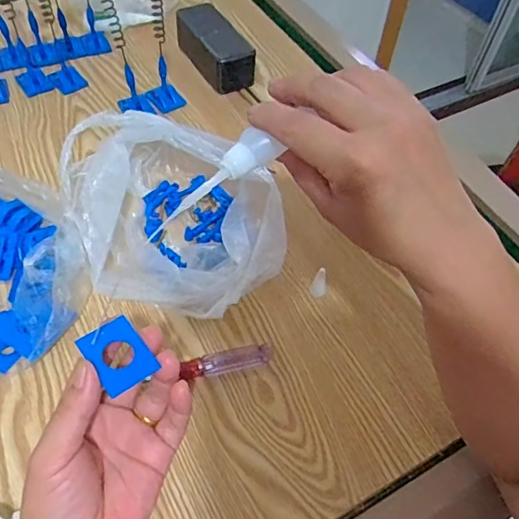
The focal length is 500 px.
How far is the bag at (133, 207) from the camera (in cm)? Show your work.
Edges: (67, 211), (283, 211)
Actual span ≈ 19.8 cm
Span in pixels = 283 − 67 = 216 px
Depth = focal length × actual span / span in pixels = 500 × 19.8 / 216 = 45.8 cm
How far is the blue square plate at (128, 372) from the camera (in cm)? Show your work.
Edges: (99, 326), (137, 384)
Actual span ≈ 3.9 cm
Span in pixels = √((137 − 99)² + (384 − 326)²) = 69 px
Depth = focal length × actual span / span in pixels = 500 × 3.9 / 69 = 28.3 cm
